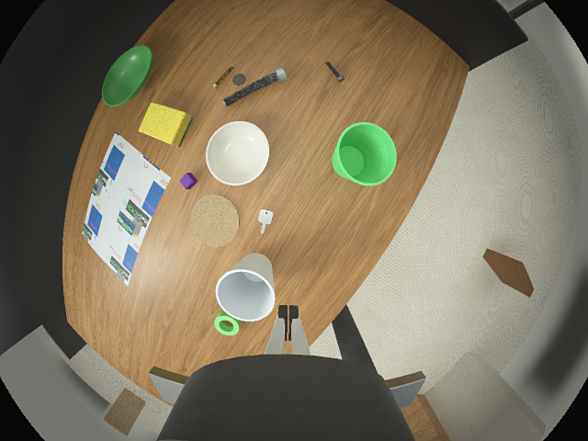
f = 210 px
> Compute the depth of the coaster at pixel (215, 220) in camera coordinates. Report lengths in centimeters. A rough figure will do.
35
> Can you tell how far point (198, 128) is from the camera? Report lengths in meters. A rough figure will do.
0.32
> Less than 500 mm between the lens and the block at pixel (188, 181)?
yes
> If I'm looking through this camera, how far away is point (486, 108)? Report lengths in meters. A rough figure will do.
0.90
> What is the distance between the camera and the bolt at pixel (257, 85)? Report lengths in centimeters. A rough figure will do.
29
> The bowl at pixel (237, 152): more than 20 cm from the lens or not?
yes
